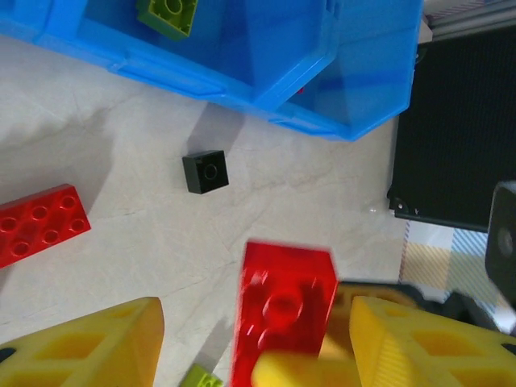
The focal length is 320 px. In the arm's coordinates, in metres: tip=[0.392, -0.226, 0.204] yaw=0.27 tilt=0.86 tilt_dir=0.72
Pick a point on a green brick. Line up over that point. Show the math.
Green brick: pixel (168, 14)
Spot straight below the gripper: (233, 303)
Gap right in the image ≈ 0.059 m, after correcting for the viewing angle (in raw pixels, the point is left of the landing spot)
Gap up in the image ≈ 0.143 m
Image right, in the arm's axes = (cos(yaw), sin(yaw)) = (cos(0.27), sin(0.27)) = (0.964, 0.267)
Image up, in the arm's axes = (-sin(yaw), cos(yaw)) = (-0.267, 0.964)
Move = gap right * image right + gap up * image up = 0.059 * (0.964, 0.267) + 0.143 * (-0.267, 0.964) = (0.019, 0.154) m
Target = tip + move = (0.392, -0.226) + (0.019, 0.154) = (0.411, -0.072) m
Length of the move = sqrt(0.019^2 + 0.154^2) = 0.155 m
Lined up already (within 0.02 m)? 0.155 >= 0.02, so no
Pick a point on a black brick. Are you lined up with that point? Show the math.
Black brick: pixel (205, 171)
Spot straight below the gripper: (233, 303)
Gap right in the image ≈ 0.102 m, after correcting for the viewing angle (in raw pixels, the point is left of the landing spot)
Gap up in the image ≈ 0.035 m
Image right, in the arm's axes = (cos(yaw), sin(yaw)) = (cos(0.27), sin(0.27)) = (0.964, 0.267)
Image up, in the arm's axes = (-sin(yaw), cos(yaw)) = (-0.267, 0.964)
Move = gap right * image right + gap up * image up = 0.102 * (0.964, 0.267) + 0.035 * (-0.267, 0.964) = (0.089, 0.061) m
Target = tip + move = (0.392, -0.226) + (0.089, 0.061) = (0.481, -0.165) m
Length of the move = sqrt(0.089^2 + 0.061^2) = 0.108 m
Lined up (within 0.02 m)? 0.108 >= 0.02, so no
